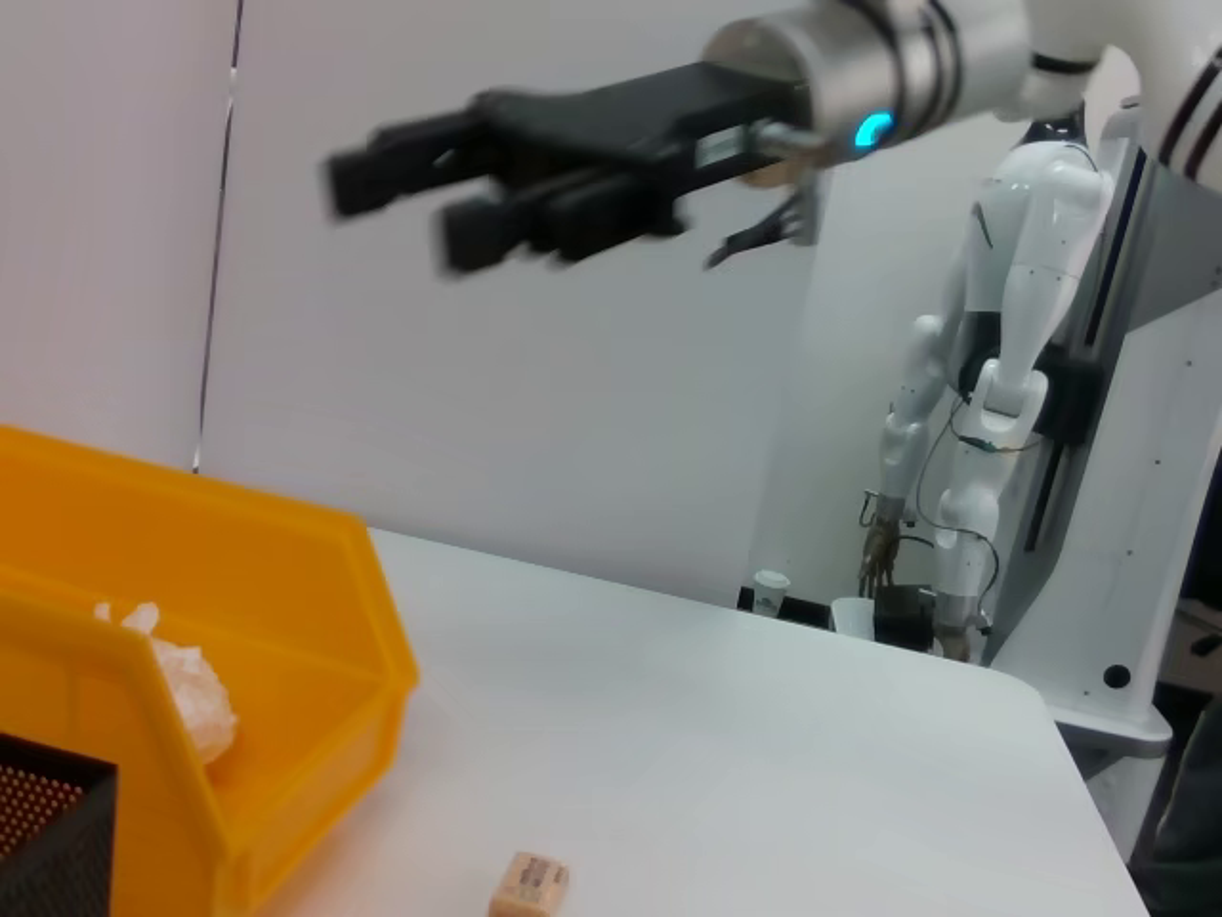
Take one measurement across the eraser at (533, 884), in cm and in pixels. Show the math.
True size ≈ 2.6 cm
Edge pixels: (499, 884), (568, 884)
Apparent size = 568 − 499 = 69 px
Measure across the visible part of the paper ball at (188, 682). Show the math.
True size ≈ 6.5 cm
Edge pixels: (143, 604), (227, 748)
Apparent size = √((227 − 143)² + (748 − 604)²) = 167 px
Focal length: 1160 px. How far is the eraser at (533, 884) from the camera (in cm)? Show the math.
Depth = focal length × true size ÷ apparent size = 1160 × 2.6 ÷ 69 = 43.7 cm
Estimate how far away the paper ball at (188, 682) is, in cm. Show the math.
Depth = focal length × true size ÷ apparent size = 1160 × 6.5 ÷ 167 = 45.1 cm
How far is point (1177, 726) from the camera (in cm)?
222.0
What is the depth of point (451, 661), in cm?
63.4
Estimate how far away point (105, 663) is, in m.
0.344
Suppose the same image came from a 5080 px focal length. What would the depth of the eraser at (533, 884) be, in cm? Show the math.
Depth = focal length × true size ÷ apparent size = 5080 × 2.6 ÷ 69 = 191.4 cm
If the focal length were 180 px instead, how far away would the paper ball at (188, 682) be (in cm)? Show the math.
Depth = focal length × true size ÷ apparent size = 180 × 6.5 ÷ 167 = 7.0 cm
